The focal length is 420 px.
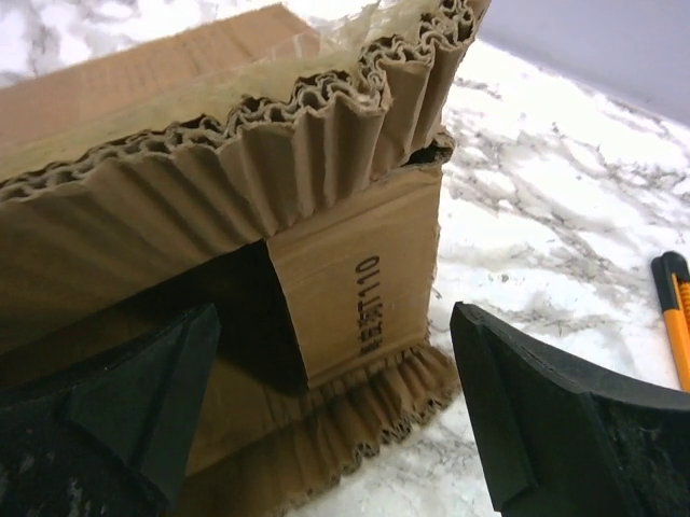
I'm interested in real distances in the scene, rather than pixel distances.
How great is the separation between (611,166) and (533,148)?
87 mm

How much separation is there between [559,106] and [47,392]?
53.1cm

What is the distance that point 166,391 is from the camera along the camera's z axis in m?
0.111

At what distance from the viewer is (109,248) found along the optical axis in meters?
0.083

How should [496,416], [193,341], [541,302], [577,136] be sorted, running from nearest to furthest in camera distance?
1. [496,416]
2. [193,341]
3. [541,302]
4. [577,136]

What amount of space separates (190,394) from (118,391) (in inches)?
1.43

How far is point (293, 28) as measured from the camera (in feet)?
0.786

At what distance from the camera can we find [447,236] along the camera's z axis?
38.1 centimetres

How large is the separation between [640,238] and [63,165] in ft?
1.547

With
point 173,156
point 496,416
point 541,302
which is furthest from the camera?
point 541,302

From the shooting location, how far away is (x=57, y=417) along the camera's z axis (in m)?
0.072

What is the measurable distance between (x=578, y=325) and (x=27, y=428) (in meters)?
0.382

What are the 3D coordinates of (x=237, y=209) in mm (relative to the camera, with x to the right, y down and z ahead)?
(-24, -11, 91)

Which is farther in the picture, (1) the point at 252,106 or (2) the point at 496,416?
(2) the point at 496,416

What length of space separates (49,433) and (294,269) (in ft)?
0.265

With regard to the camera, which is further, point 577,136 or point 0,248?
point 577,136

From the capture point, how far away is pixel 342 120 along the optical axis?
78mm

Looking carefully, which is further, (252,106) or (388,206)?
(388,206)

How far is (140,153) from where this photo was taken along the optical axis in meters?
0.064

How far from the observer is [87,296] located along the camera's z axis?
0.323 ft

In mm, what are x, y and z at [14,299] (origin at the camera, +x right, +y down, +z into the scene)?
(-68, 8, 86)

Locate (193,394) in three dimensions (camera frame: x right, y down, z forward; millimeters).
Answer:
(-47, 41, 128)

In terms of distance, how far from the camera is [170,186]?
0.073m
